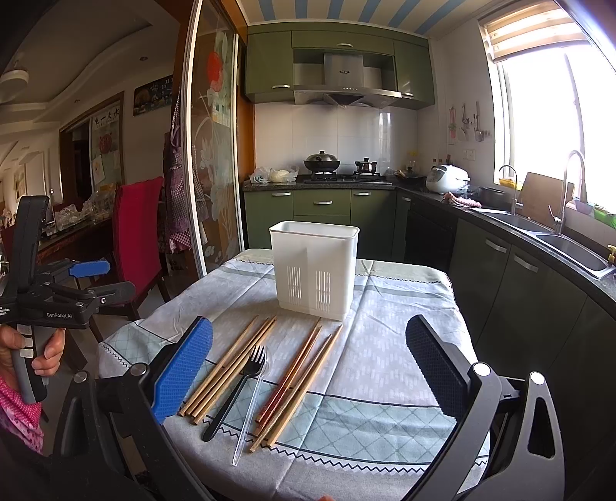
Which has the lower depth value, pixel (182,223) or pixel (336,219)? Pixel (182,223)
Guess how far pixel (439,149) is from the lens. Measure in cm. ~180cm
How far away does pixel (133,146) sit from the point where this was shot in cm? ~209cm
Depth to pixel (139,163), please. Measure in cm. ~219cm
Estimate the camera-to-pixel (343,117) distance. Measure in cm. ~208cm
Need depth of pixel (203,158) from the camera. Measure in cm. ~108cm
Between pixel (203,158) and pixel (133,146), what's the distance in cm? ~203cm
